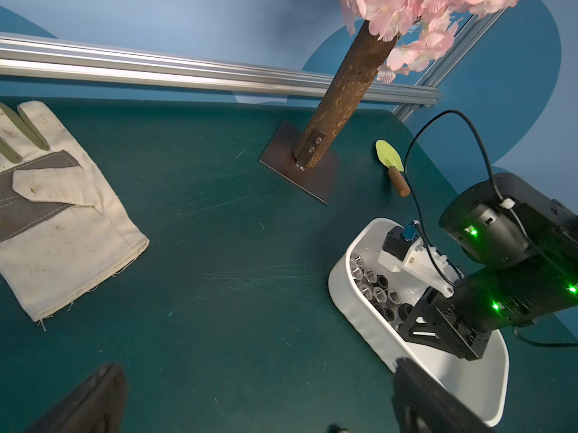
From the fingertips, how would one move along the gripper's axes to arrive at the white storage box at (475, 381)?

Right by 11.5 inches, down by 10.7 inches and forward by 6.5 inches.

Is the tool tip left of the glove at (34, 198)? Write 1 for yes and 0 for no.

0

